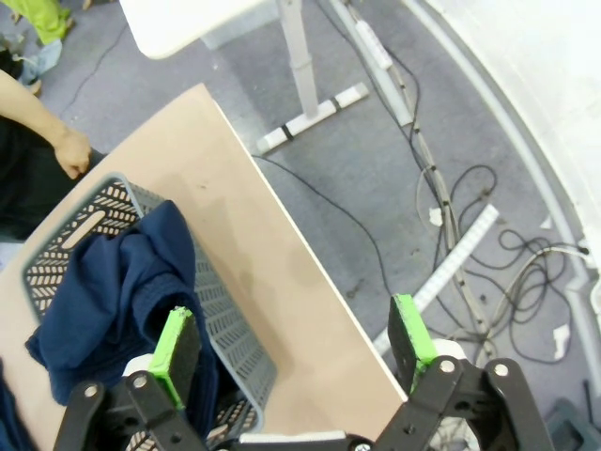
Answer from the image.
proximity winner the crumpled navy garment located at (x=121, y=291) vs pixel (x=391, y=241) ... The crumpled navy garment located at (x=121, y=291)
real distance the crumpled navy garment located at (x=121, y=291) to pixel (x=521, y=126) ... 148.6cm
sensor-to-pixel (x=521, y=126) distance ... 116.5cm
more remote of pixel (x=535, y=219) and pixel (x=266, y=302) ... Pixel (x=535, y=219)
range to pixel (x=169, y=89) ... 141.6cm
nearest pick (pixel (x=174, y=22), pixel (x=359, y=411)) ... Pixel (x=359, y=411)
